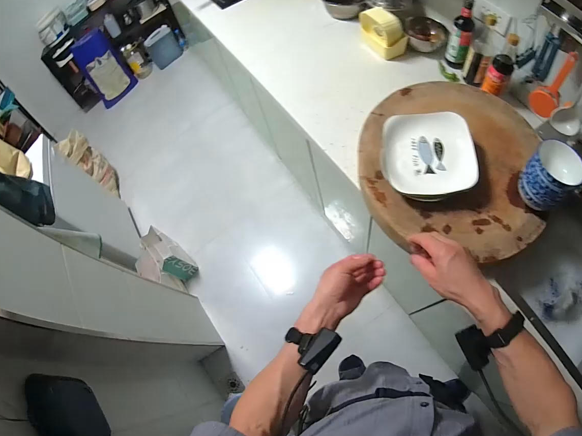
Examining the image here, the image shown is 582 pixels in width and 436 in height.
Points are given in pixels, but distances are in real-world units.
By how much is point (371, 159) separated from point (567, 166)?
0.43 metres

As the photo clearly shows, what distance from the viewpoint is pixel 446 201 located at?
0.58 m

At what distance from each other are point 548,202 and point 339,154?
0.50 meters

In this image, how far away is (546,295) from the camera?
0.61 metres

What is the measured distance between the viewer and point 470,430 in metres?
0.30

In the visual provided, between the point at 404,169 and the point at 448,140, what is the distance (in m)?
0.12

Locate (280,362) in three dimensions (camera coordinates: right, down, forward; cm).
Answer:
(-2.2, 21.4, 42.9)

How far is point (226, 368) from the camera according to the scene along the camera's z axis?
4.593 feet

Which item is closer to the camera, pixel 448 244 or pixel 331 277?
pixel 448 244

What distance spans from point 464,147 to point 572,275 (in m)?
0.52

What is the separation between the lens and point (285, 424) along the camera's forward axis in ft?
1.28

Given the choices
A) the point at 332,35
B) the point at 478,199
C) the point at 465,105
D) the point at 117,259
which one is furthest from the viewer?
the point at 117,259

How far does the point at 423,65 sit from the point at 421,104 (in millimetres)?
249

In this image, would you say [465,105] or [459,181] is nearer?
[459,181]

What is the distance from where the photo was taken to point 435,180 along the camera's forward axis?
0.56m

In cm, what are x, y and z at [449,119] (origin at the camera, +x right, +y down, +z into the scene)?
(32.5, -20.6, 56.9)

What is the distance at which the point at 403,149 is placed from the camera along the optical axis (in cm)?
61.0

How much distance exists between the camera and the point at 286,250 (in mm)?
1525

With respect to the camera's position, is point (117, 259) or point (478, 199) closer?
point (478, 199)

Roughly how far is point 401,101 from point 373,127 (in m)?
0.11

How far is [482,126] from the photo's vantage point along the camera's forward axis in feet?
2.02

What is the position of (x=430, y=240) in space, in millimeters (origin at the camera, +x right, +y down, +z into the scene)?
(204, 35, 431)

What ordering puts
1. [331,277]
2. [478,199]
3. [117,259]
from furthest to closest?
1. [117,259]
2. [478,199]
3. [331,277]
